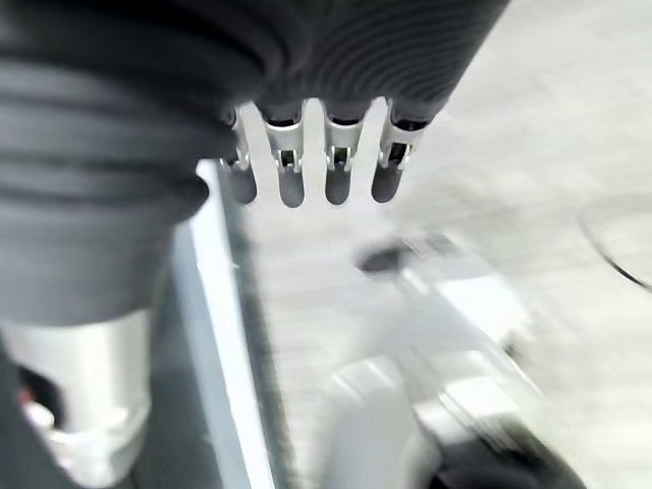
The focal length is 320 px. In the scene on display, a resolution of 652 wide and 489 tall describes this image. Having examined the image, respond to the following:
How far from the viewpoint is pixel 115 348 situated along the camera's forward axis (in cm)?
14.2

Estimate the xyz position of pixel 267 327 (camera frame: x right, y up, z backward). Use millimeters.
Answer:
(-100, -157, -747)

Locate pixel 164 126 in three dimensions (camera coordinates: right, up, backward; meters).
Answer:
(-0.029, 0.026, -0.063)

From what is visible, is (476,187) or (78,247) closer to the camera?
(78,247)

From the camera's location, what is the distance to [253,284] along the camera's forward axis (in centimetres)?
76.9

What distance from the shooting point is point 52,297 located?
0.338ft

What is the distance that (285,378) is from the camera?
0.726 meters

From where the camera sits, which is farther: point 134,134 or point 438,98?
point 438,98

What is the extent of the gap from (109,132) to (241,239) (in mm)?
751

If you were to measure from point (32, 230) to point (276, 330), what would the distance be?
2.242ft

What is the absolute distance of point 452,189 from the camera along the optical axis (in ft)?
2.120

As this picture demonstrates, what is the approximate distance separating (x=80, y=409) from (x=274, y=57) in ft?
0.586

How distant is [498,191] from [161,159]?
0.689 m

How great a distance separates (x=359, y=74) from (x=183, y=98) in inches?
2.38

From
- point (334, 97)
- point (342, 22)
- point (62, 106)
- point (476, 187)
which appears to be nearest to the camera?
point (62, 106)

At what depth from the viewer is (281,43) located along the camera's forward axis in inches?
2.42

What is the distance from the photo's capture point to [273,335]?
74.0cm

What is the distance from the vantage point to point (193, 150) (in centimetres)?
7.0

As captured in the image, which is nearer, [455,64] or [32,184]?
[32,184]

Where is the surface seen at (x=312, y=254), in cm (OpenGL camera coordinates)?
(0.4, 1.3, -73.1)

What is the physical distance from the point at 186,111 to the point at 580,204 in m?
0.742

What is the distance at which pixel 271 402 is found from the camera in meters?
0.732

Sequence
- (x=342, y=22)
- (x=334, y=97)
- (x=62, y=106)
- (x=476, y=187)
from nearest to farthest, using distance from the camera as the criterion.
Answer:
(x=62, y=106) → (x=342, y=22) → (x=334, y=97) → (x=476, y=187)
